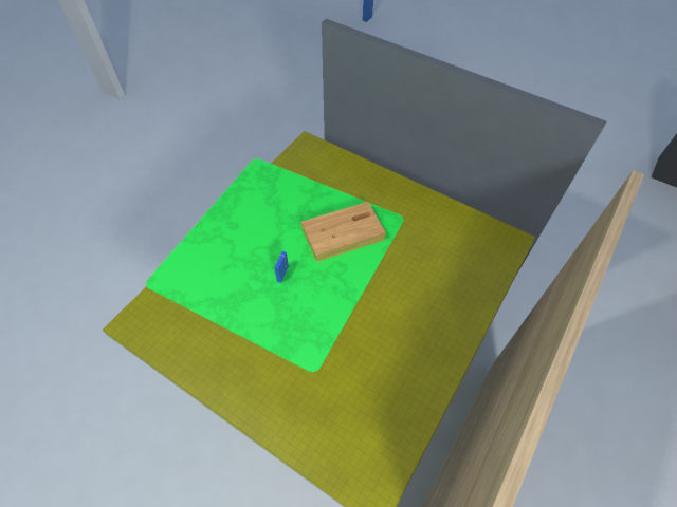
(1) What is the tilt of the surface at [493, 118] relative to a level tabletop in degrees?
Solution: 90
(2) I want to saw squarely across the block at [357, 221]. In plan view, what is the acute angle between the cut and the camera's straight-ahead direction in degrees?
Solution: 21
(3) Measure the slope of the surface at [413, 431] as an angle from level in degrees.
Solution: 0
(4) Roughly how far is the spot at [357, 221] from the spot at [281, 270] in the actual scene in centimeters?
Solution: 21
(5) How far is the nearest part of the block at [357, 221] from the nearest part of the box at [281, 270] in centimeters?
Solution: 6
